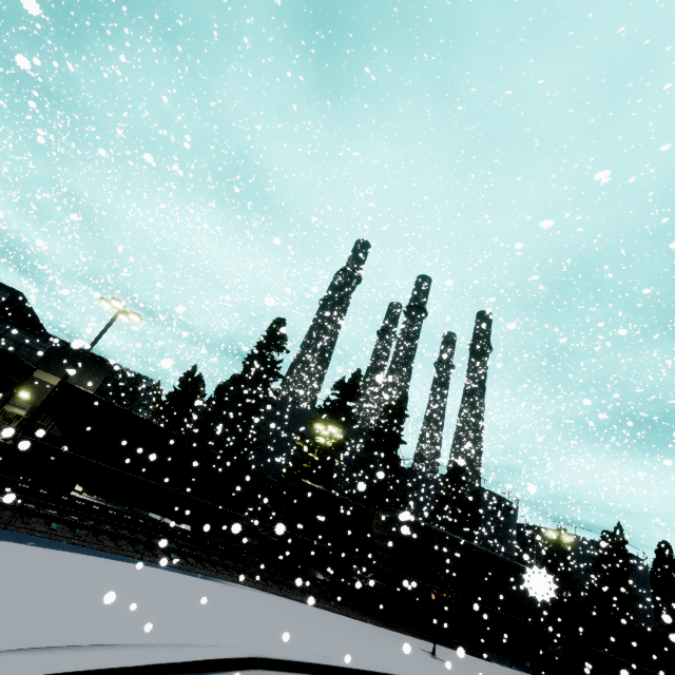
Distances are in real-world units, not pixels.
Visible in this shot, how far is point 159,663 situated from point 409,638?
13.9 metres

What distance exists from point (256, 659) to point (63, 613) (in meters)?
3.69

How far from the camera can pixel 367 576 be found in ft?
57.7

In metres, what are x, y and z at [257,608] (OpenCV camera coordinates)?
(-2.45, 8.31, 10.37)

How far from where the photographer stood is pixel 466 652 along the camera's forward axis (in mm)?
17516

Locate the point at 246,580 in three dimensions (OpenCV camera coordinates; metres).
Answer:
(-3.79, 10.11, 14.04)

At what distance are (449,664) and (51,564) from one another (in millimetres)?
10090

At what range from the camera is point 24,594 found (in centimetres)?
561

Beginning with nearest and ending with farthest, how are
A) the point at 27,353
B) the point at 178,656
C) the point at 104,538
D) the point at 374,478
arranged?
the point at 178,656, the point at 104,538, the point at 27,353, the point at 374,478

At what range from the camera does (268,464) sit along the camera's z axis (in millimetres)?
32688

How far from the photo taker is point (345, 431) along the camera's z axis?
35.1 m

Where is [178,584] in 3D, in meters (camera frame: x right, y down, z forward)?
(-4.48, 6.98, 9.53)

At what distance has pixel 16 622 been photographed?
473 cm

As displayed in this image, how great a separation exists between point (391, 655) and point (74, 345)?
13.1 meters

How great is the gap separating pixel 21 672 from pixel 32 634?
1.07 m

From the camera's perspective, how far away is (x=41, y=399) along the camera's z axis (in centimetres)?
2122

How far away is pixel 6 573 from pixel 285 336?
2874 centimetres

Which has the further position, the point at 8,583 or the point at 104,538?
the point at 104,538

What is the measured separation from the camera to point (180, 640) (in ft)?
20.2

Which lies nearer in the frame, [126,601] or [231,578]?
[126,601]

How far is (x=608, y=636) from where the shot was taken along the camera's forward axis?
21.1 meters

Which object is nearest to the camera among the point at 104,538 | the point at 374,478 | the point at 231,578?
the point at 104,538

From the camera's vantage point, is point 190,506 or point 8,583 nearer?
point 8,583
